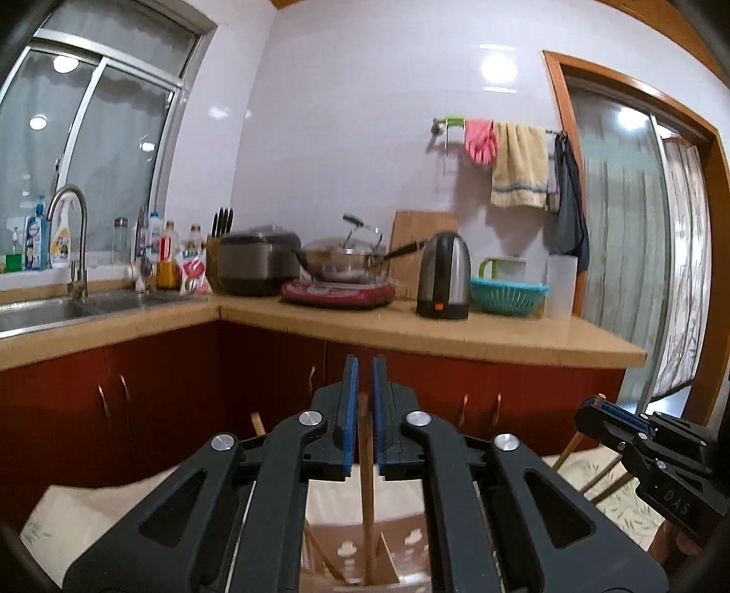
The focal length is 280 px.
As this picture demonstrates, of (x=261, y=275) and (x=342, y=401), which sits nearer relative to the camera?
(x=342, y=401)

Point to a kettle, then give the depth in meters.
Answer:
[445, 276], 0.682 meters

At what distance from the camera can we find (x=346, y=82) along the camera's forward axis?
1.136m

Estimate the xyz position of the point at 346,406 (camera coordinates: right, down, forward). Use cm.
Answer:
(-0.6, 3.5, 8.4)

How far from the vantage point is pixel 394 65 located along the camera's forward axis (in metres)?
1.048

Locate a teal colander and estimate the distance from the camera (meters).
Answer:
(509, 297), 0.761 meters

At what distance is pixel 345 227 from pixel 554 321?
35.61 inches

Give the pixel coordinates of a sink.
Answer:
[46,315]

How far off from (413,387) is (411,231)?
0.678 m

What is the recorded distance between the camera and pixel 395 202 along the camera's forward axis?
3.688 ft

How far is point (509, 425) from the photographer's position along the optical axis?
20.59 inches

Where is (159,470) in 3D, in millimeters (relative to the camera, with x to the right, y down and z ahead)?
(-534, 455, 468)

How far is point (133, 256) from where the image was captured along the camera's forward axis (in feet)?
2.745

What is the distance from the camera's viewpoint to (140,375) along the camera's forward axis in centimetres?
47.9

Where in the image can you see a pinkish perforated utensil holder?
[351,554]

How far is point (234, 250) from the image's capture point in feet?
2.777

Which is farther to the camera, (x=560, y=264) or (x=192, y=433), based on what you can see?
(x=560, y=264)

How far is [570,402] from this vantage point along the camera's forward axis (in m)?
0.474

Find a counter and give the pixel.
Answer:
(479, 333)

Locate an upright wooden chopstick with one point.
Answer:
[366,456]

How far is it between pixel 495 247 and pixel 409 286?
1.237ft

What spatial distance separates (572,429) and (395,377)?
461 mm

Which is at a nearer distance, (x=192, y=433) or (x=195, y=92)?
(x=192, y=433)
